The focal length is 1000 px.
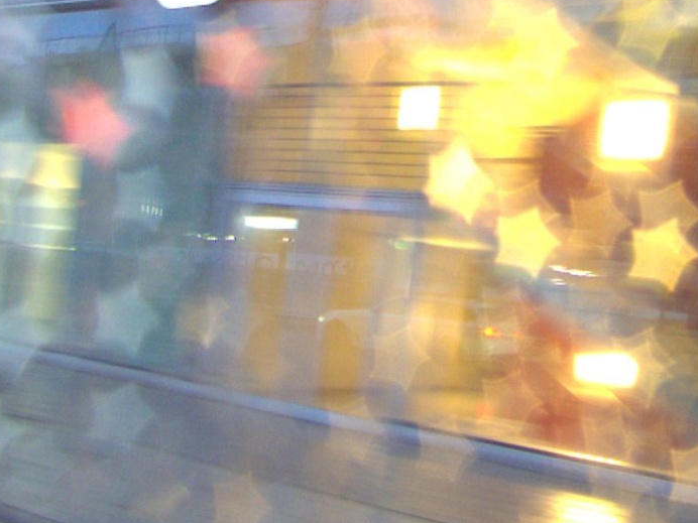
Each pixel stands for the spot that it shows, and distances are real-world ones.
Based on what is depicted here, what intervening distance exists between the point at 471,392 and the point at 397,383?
6.73 meters

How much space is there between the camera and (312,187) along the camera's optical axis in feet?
34.8

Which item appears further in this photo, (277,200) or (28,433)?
(277,200)

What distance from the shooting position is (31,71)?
13539mm

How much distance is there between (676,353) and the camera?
2852 cm

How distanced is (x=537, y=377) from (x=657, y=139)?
4118 mm

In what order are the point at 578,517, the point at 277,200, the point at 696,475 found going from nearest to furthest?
the point at 578,517
the point at 696,475
the point at 277,200

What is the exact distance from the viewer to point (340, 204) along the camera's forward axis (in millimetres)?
10487

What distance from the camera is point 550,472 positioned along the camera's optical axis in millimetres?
8887

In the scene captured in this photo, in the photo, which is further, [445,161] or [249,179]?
[249,179]

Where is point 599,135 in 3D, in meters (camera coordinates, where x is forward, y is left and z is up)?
(11.88, -2.98, 1.44)

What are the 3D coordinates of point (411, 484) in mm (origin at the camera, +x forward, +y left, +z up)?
(9570, -607, -2086)

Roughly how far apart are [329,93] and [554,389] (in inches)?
173

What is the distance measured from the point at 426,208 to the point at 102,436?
12.5 feet

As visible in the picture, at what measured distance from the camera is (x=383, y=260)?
1003 centimetres

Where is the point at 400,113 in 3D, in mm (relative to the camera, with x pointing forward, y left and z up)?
(14552, -765, 2060)

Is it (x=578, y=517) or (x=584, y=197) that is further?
(x=584, y=197)

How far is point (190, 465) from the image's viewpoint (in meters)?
8.03

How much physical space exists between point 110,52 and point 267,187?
3.16 m

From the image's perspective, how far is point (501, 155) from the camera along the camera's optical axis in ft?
50.3

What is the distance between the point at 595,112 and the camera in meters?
12.0

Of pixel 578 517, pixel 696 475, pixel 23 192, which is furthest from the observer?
pixel 23 192

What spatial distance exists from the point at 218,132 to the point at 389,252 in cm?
260
